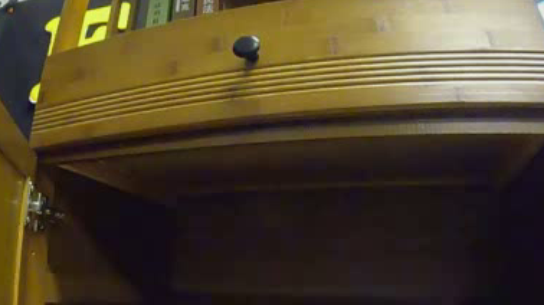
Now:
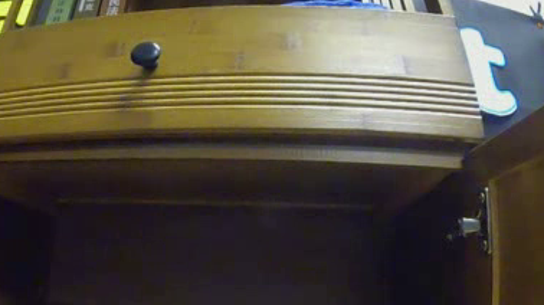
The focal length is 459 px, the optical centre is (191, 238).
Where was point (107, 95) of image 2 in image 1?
[215, 87]
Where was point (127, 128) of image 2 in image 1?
[237, 116]
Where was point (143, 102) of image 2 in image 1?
[249, 91]
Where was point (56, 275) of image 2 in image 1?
[181, 263]
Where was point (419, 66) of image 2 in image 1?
[502, 38]
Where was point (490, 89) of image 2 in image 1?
out of view
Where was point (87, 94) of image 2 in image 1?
[196, 87]
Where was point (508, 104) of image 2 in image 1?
out of view
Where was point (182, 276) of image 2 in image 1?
[302, 260]
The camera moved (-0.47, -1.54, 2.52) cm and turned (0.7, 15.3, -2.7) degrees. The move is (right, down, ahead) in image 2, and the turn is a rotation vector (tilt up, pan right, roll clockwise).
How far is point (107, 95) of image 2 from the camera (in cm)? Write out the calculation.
Match in image 1: (215, 87)
Lens distortion: too large to triangulate
Estimated depth ≈ 38.9 cm
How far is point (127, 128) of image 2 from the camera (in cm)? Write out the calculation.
Match in image 1: (237, 116)
Lens distortion: too large to triangulate
Estimated depth ≈ 37.8 cm
